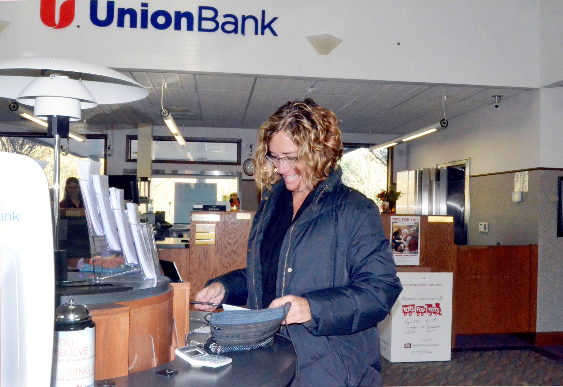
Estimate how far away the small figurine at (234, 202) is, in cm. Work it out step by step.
Edges: (233, 192), (235, 210)
Actual size: about 20.5 cm
Size in the image = sqrt((235 - 233)^2 + (210 - 192)^2) = 18 px
Focal length: about 460 px
Depth = focal length * actual size / size in the image = 460 * 20.5 / 18 = 523.9 cm
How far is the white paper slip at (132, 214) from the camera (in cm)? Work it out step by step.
Edges: (131, 202), (134, 224)
Actual size: about 6.9 cm
Size in the image = sqrt((134 - 131)^2 + (224 - 202)^2) = 22 px
Depth = focal length * actual size / size in the image = 460 * 6.9 / 22 = 144.3 cm
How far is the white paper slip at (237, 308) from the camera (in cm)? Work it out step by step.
Edges: (222, 304), (249, 309)
Actual size: about 7.5 cm
Size in the image = sqrt((249 - 222)^2 + (309 - 304)^2) = 27 px
Depth = focal length * actual size / size in the image = 460 * 7.5 / 27 = 127.8 cm
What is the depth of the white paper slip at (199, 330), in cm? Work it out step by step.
Edges: (190, 331), (210, 331)
Actual size: about 6.5 cm
Size in the image = 210 - 190 = 20 px
Depth = focal length * actual size / size in the image = 460 * 6.5 / 20 = 149.5 cm
